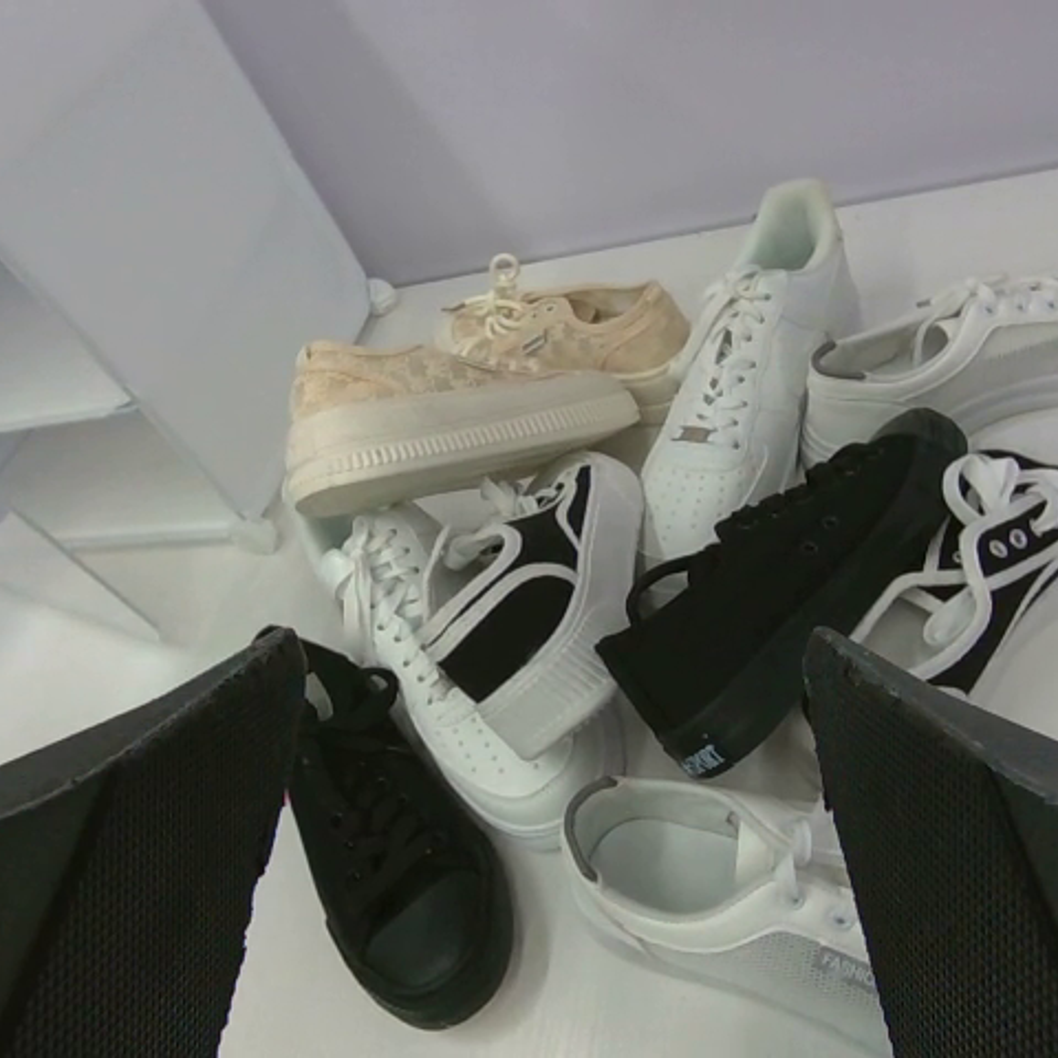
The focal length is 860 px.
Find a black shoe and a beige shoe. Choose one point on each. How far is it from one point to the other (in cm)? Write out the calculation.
Black shoe: pixel (796, 563), depth ≈ 38.2 cm
Beige shoe: pixel (391, 424), depth ≈ 45.1 cm
Offset in the image plane ≈ 20.6 cm
Depth offset = 45.1 − 38.2 = 6.9 cm
Total distance = √(offset in the image plane² + depth offset²) = √(20.6² + 6.9²) = 21.7 cm
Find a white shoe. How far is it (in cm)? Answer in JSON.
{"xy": [988, 351], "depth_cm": 47.6}
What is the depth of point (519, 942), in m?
0.42
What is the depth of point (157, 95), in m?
0.59
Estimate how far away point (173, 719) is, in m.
0.10
